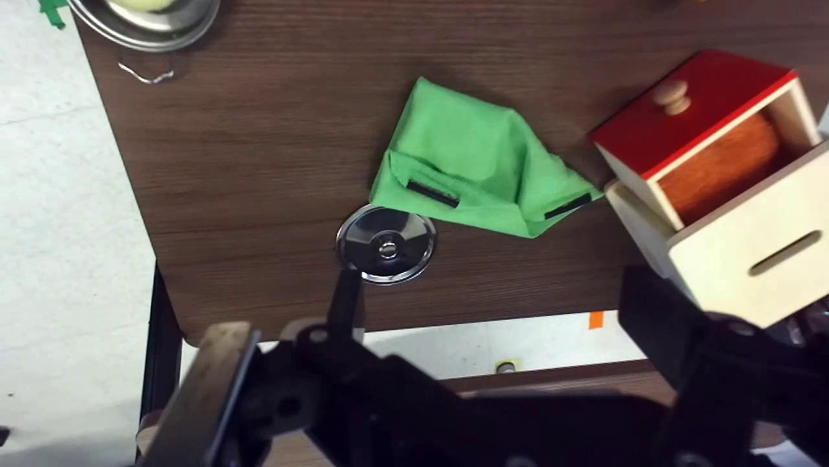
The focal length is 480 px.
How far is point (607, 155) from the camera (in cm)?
40.2
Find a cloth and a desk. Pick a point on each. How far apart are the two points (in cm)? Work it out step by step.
Cloth: at (476, 148), depth ~ 39.6 cm
Desk: at (272, 161), depth ~ 40.2 cm
Difference across the image ~ 17.2 cm
Depth difference = 40.2 - 39.6 = 0.6 cm
Total distance = sqrt(difference across the image**2 + depth difference**2) = sqrt(17.2**2 + 0.6**2) = 17.2 cm
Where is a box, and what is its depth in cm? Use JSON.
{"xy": [732, 259], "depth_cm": 36.4}
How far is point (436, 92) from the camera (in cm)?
37.1
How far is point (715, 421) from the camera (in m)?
0.082
